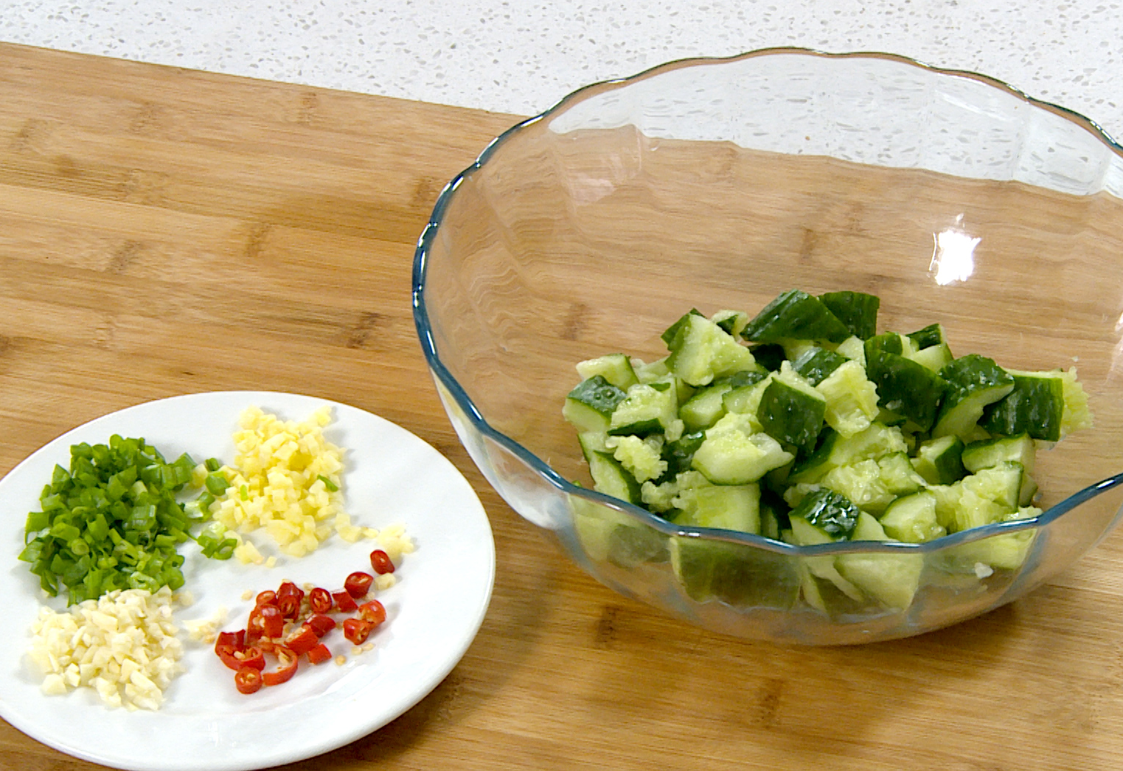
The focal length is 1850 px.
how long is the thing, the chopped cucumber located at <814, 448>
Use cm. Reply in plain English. Measured along its longest side, the chopped cucumber located at <814, 448> is about 16.8 centimetres.
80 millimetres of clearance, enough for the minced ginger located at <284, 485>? yes
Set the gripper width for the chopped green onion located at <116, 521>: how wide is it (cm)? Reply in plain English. The true width of the chopped green onion located at <116, 521> is 5.6 centimetres.
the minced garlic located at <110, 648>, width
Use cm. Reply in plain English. A gripper closing on the minced garlic located at <110, 648> needs an opening of about 5.0 centimetres.
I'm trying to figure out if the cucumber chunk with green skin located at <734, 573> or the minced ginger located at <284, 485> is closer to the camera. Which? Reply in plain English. Weighing the cucumber chunk with green skin located at <734, 573> against the minced ginger located at <284, 485> for camera distance, the nearer is the cucumber chunk with green skin.
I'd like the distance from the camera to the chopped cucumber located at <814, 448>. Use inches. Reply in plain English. In camera coordinates, the chopped cucumber located at <814, 448> has a depth of 24.1 inches.
